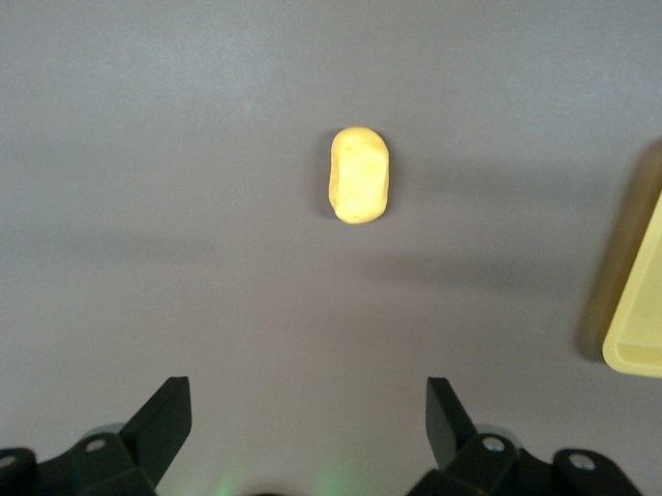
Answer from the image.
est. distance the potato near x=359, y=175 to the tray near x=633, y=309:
34.1 centimetres.
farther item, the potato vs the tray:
The tray.
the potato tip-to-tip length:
8.9 centimetres.
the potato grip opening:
5.6 centimetres.
